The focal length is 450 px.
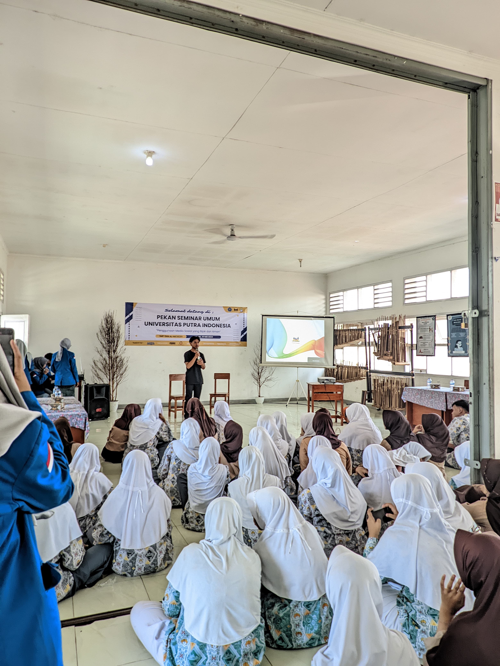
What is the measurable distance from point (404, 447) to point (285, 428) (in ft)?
4.66

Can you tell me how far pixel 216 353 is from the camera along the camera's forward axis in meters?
10.8

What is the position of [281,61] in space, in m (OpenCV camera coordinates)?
(0.19, -1.67, 2.78)

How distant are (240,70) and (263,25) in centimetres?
74

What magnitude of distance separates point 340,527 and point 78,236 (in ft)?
21.6

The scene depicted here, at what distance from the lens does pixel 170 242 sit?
8.02 meters

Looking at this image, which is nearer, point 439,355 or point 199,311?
point 439,355

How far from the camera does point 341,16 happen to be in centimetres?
231

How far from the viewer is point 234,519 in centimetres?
207

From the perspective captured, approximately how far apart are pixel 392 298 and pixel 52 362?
654 centimetres

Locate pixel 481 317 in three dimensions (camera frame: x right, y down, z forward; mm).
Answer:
(1320, -91, 2576)

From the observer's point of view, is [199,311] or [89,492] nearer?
[89,492]

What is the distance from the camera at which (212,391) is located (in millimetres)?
10703

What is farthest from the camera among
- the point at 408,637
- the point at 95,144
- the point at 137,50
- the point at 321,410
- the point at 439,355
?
the point at 439,355

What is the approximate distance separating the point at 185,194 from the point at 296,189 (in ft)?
4.32

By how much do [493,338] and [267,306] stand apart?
877 cm

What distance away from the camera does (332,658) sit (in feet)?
5.32

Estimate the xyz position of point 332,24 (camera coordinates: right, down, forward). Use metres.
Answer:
(0.42, -1.59, 2.32)

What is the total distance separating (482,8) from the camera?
225 centimetres

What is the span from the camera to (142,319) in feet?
33.3

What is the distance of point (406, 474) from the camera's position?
7.48 ft

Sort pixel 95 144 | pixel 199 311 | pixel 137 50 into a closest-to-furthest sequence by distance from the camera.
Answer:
pixel 137 50 < pixel 95 144 < pixel 199 311

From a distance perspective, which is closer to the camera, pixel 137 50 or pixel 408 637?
pixel 408 637
